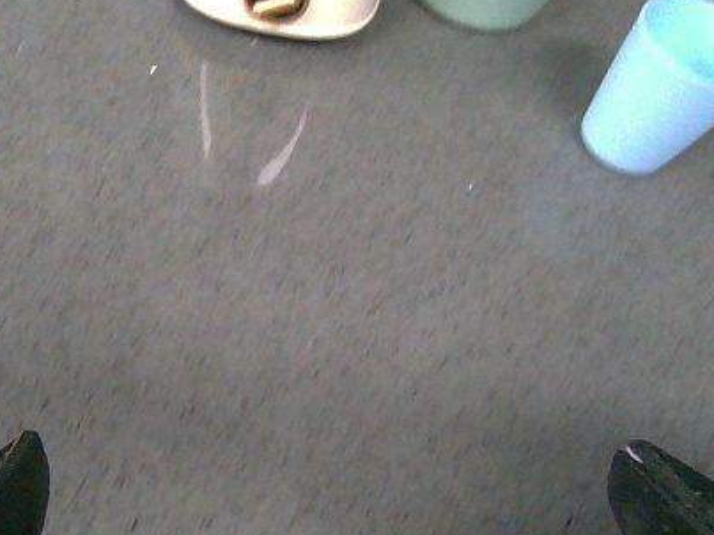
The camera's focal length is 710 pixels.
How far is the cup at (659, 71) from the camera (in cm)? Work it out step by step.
True size: about 7.0 cm
Edge pixels: (629, 33), (708, 131)
Size in the image = sqrt((708 - 629)^2 + (131 - 33)^2) = 126 px
Depth = focal length * true size / size in the image = 710 * 7.0 / 126 = 39.4 cm
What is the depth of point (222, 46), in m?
0.44
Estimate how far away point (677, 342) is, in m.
0.38
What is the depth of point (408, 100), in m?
0.44
